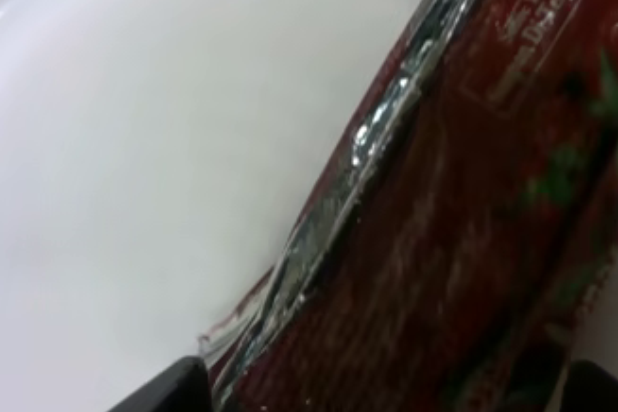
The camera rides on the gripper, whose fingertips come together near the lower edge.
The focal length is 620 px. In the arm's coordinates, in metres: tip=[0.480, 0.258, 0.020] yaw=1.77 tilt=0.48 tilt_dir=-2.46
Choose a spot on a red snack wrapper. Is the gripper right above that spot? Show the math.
Red snack wrapper: at (392, 348)
Where the gripper would land: (382, 393)
Gap right in the picture ≈ 0.004 m
Gap up in the picture ≈ 0.010 m
Picture right, in the arm's axes = (cos(yaw), sin(yaw)) = (cos(1.77), sin(1.77)) = (-0.198, 0.980)
Picture up, in the arm's axes = (-sin(yaw), cos(yaw)) = (-0.980, -0.198)
Move = gap right · picture right + gap up · picture up = 0.004 · (-0.198, 0.980) + 0.010 · (-0.980, -0.198) = (-0.011, 0.002) m
New position = tip + move = (0.480, 0.258) + (-0.011, 0.002) = (0.469, 0.260) m
Length of the move = √((-0.011)² + 0.002²) = 0.011 m
Lined up (within 0.02 m)? 0.011 < 0.02, so yes
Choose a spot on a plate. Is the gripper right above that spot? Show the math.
Plate: at (106, 48)
Where the gripper would land: (382, 393)
Gap right in the picture ≈ -0.064 m
Gap up in the picture ≈ 0.059 m
Picture right, in the arm's axes = (cos(yaw), sin(yaw)) = (cos(1.77), sin(1.77)) = (-0.198, 0.980)
Picture up, in the arm's axes = (-sin(yaw), cos(yaw)) = (-0.980, -0.198)
Move = gap right · picture right + gap up · picture up = -0.064 · (-0.198, 0.980) + 0.059 · (-0.980, -0.198) = (-0.045, -0.074) m
New position = tip + move = (0.480, 0.258) + (-0.045, -0.074) = (0.435, 0.184) m
Length of the move = √((-0.045)² + (-0.074)²) = 0.087 m
Lined up (within 0.02 m)? 0.087 ≥ 0.02, so no
